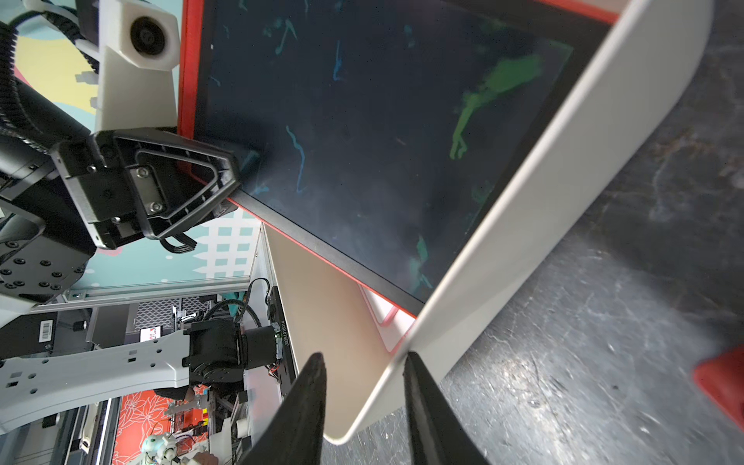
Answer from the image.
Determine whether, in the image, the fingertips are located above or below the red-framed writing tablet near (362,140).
below
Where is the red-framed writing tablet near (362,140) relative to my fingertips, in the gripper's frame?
0.1 in to the left, 2.6 in up, 2.5 in forward
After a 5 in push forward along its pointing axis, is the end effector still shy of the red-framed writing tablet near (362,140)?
no
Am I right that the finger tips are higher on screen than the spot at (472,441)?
yes
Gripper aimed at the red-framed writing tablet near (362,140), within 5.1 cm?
no
